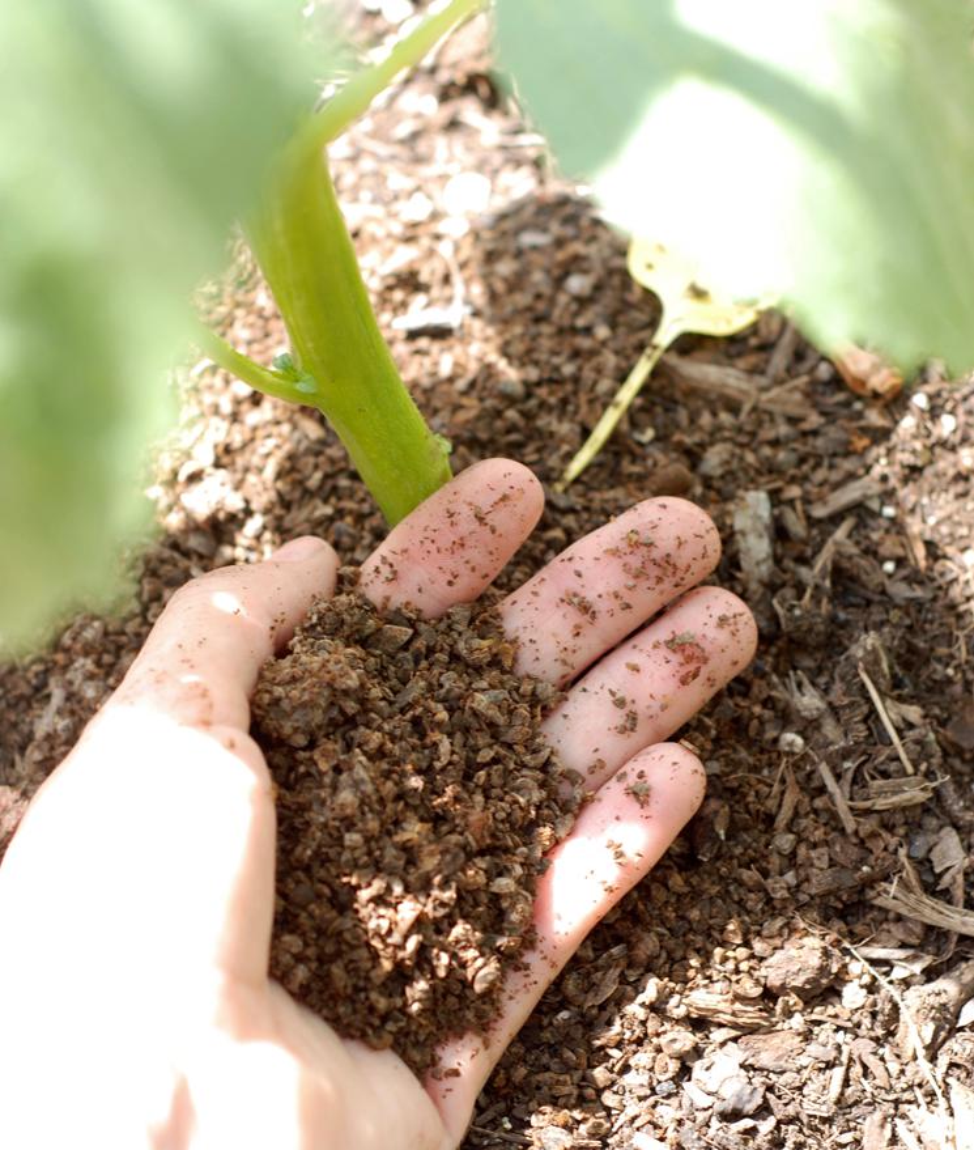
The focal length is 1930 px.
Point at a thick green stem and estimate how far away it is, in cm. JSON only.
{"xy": [343, 336], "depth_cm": 36.9}
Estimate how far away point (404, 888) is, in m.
0.38
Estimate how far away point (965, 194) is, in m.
0.30
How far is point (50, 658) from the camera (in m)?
0.45
